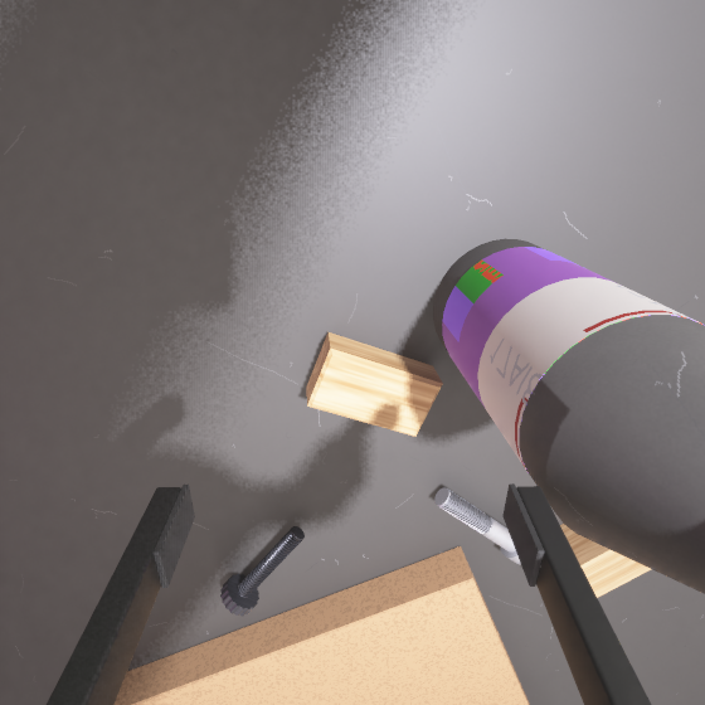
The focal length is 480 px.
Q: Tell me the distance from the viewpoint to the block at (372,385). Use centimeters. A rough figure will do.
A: Roughly 19 centimeters.
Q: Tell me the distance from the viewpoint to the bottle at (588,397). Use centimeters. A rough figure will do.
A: Roughly 10 centimeters.
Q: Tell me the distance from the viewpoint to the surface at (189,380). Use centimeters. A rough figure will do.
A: Roughly 20 centimeters.
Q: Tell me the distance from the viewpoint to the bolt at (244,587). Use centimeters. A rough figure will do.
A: Roughly 24 centimeters.
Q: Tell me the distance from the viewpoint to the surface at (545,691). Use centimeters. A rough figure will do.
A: Roughly 32 centimeters.
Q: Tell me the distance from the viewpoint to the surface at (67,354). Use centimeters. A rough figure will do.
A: Roughly 19 centimeters.
